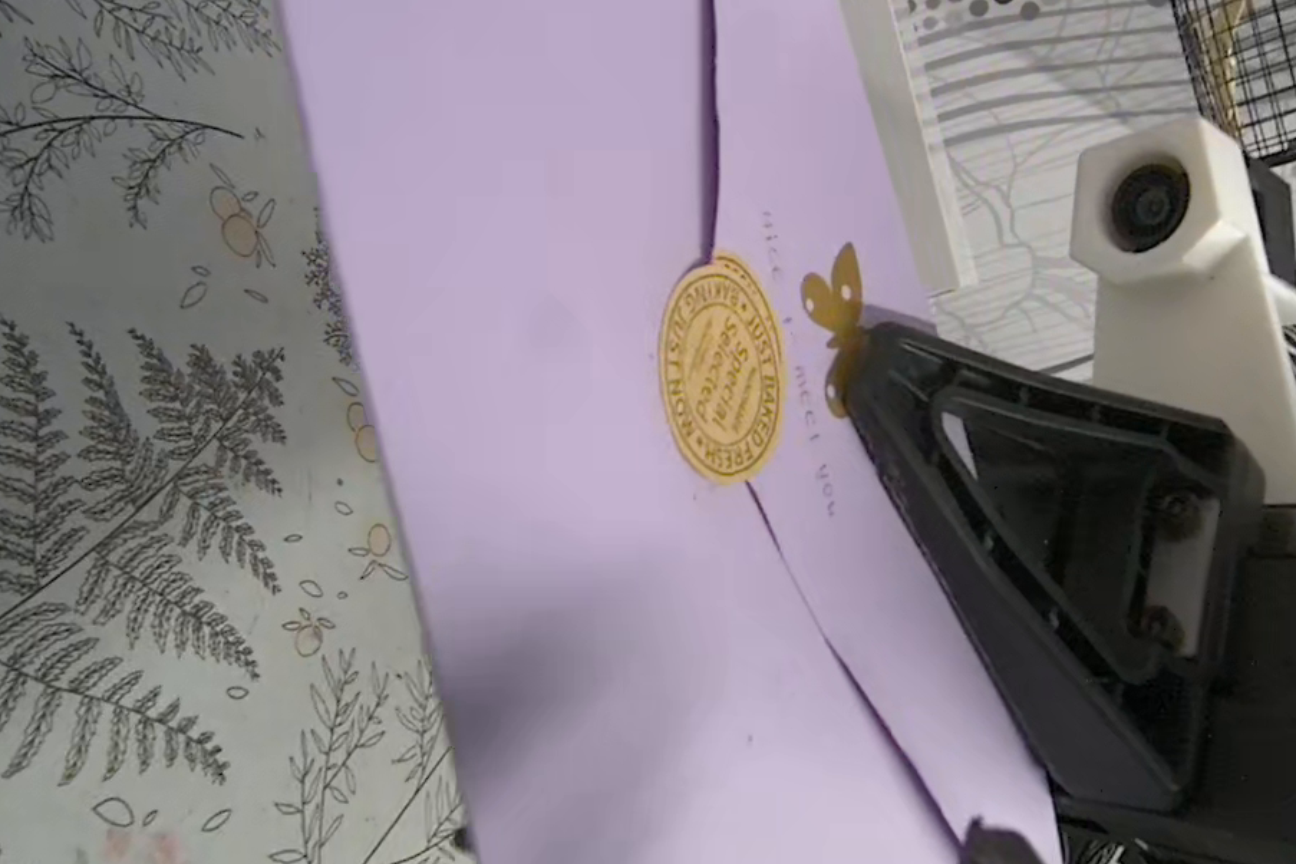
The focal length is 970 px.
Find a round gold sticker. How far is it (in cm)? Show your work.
Position in the image: (725, 360)
Edge pixels: (713, 261), (733, 481)
Apparent size = sqrt((733 - 713)^2 + (481 - 261)^2) = 221 px
Actual size ≈ 2.6 cm
Distance from the camera = focal length * actual size / apparent size = 970 * 2.6 / 221 = 11.4 cm
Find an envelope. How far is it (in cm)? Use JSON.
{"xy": [581, 96], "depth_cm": 10.1}
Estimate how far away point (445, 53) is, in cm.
7.8
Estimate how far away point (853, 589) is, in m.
0.140
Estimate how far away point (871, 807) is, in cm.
13.4
